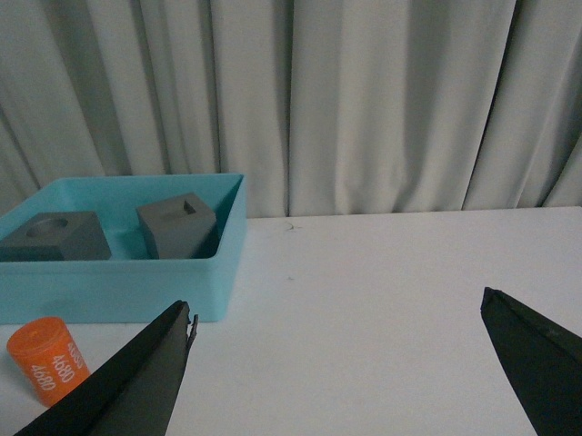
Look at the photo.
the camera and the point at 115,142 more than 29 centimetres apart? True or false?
true
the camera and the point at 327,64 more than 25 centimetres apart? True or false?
true
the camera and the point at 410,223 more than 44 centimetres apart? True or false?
true
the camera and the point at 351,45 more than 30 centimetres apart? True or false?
true
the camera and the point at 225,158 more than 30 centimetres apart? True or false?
true
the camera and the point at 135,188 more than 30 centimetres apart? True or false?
true
